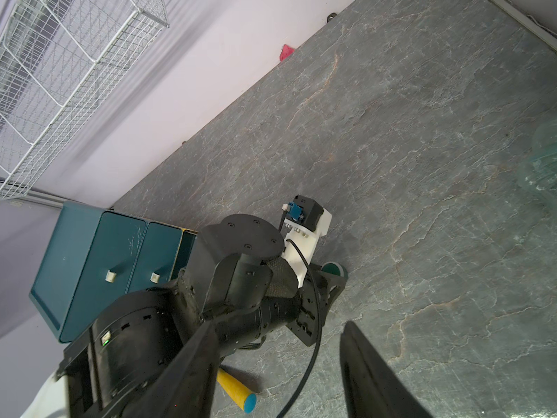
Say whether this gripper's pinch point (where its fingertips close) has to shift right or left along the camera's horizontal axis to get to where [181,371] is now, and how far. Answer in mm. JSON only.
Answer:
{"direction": "left", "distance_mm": 28}

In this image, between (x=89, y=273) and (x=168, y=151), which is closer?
(x=89, y=273)

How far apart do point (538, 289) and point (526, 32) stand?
331mm

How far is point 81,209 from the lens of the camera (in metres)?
0.411

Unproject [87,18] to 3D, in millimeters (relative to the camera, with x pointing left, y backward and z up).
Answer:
(366, -435, 340)

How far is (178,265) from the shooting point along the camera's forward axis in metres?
0.475

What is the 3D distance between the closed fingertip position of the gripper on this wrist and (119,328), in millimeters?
141

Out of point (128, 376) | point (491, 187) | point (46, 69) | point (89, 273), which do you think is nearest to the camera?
point (128, 376)

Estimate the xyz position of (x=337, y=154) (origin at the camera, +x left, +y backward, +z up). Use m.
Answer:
(-0.109, -0.434, 0.094)

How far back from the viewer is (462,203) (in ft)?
1.049

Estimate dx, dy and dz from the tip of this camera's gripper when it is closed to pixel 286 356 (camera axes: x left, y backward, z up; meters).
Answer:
(-0.013, -0.293, -0.176)

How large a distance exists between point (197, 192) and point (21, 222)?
564 millimetres

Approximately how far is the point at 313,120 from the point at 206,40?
11.81 inches

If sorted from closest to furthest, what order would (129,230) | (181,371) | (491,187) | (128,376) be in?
(181,371) → (128,376) → (491,187) → (129,230)

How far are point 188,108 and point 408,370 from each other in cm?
69.6

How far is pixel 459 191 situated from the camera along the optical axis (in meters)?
0.325

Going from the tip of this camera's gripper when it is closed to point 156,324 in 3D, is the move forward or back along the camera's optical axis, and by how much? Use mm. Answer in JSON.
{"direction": "forward", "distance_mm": 81}

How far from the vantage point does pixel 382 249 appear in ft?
1.167

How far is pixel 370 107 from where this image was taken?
425mm

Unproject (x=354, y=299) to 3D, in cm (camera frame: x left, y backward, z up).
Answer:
(-11.5, -35.9, -12.6)

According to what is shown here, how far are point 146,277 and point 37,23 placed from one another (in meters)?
0.464

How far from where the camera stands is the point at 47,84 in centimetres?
50.7

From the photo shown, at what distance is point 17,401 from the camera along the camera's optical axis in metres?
0.547

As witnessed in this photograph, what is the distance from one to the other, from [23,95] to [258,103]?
1.732 feet

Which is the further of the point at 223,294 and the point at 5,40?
the point at 5,40

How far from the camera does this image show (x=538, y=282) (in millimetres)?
267

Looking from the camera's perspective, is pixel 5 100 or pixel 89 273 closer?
pixel 89 273
